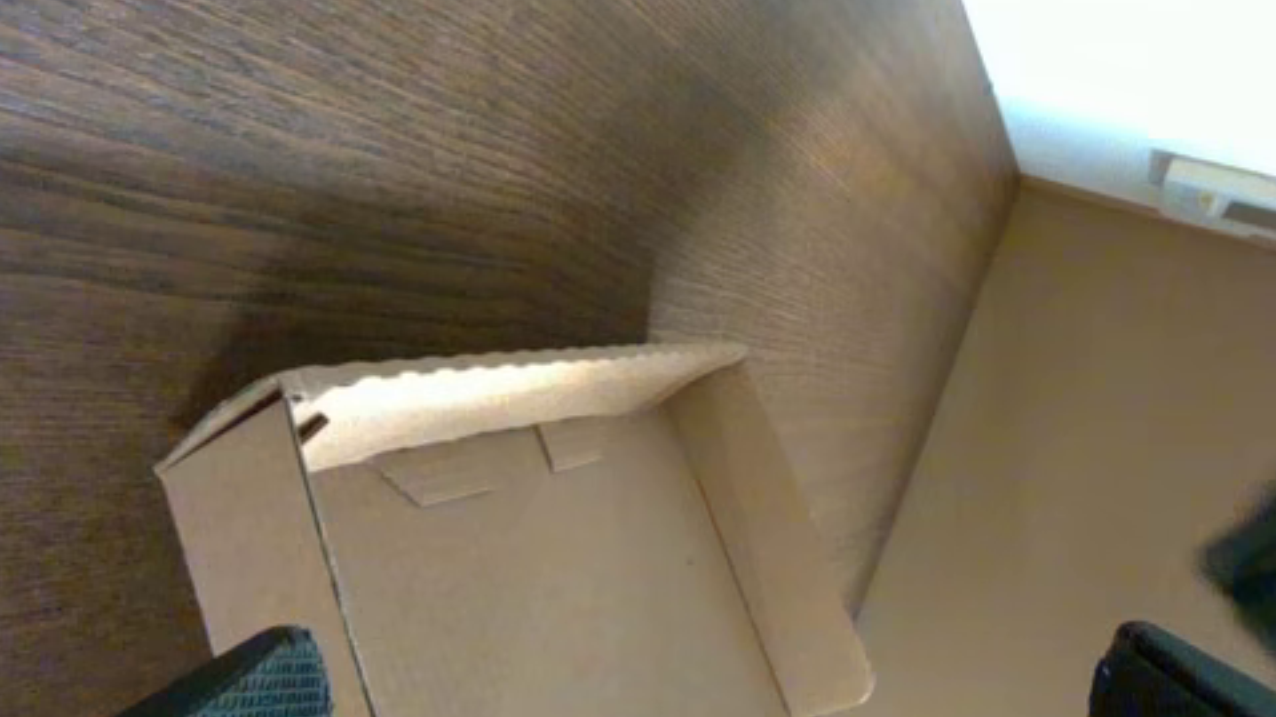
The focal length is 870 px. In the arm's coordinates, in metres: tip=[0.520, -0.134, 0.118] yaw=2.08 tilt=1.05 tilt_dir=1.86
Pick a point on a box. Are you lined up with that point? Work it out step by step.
Box: pixel (518, 518)
Where the gripper would land if it went straight down: (75, 323)
Offset right in the picture ≈ 0.066 m
Offset up in the picture ≈ -0.093 m
Picture right, in the arm's axes = (cos(yaw), sin(yaw)) = (cos(2.08), sin(2.08)) = (-0.487, 0.873)
Picture up, in the arm's axes = (-sin(yaw), cos(yaw)) = (-0.873, -0.487)
Move = offset right × picture right + offset up × picture up = 0.066 × (-0.487, 0.873) + (-0.093) × (-0.873, -0.487) = (0.049, 0.103) m
Target = tip + move = (0.520, -0.134) + (0.049, 0.103) = (0.569, -0.031) m
Distance to move = √(0.049² + 0.103²) = 0.114 m
Lined up (within 0.02 m)? 0.114 ≥ 0.02, so no
